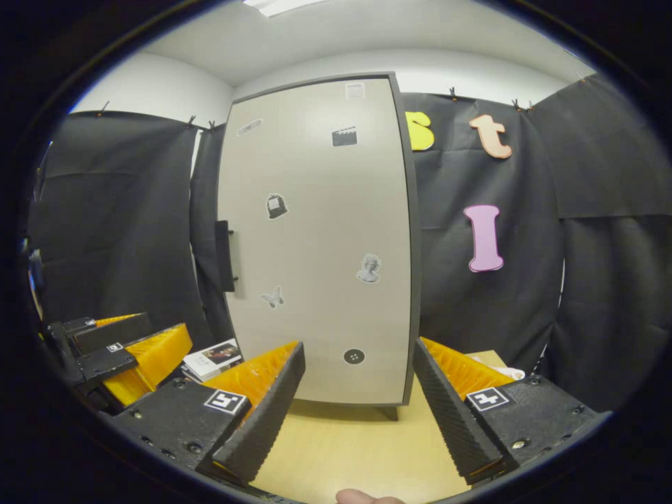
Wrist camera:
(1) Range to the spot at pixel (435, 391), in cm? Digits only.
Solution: 9.0
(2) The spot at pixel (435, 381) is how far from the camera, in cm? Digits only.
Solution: 9.2
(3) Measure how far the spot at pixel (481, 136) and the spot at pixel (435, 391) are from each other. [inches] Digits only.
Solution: 50.7
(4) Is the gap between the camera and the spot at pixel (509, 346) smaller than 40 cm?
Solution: No
